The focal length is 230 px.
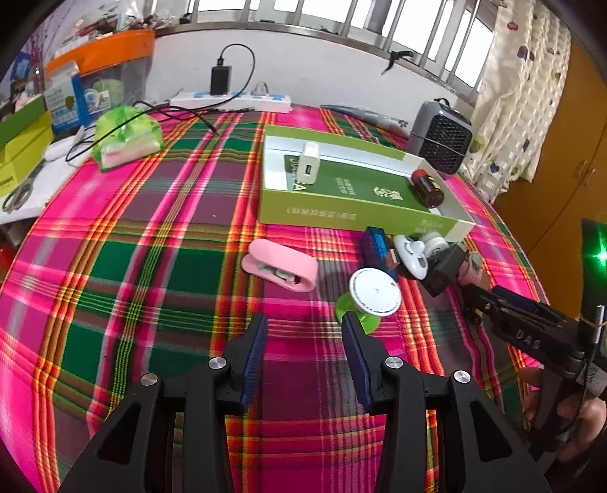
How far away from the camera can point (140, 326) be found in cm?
11.6

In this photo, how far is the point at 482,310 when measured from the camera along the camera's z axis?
0.505 feet

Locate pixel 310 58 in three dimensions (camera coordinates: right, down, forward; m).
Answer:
(0.021, -0.546, 0.465)

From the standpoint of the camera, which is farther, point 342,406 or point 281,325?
point 281,325

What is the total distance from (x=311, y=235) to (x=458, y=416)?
16.7 centimetres

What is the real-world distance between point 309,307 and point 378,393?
8.9 centimetres

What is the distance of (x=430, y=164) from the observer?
0.337m

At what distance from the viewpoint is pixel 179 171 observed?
8.70 inches

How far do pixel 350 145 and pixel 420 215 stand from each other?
0.485ft

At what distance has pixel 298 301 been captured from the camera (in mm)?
153

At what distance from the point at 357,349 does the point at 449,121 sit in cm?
39.0

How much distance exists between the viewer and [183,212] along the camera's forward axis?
0.600ft

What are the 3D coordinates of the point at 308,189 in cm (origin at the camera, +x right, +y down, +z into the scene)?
(0.6, -7.1, 23.4)

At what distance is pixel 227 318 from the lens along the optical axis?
0.136 m

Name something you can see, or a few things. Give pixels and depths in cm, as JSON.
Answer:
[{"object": "pink oval case", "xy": [281, 267], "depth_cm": 14.2}]

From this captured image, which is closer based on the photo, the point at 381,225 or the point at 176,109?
the point at 381,225

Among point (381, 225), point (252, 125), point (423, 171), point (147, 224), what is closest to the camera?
point (147, 224)

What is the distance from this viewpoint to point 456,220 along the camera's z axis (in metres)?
0.208
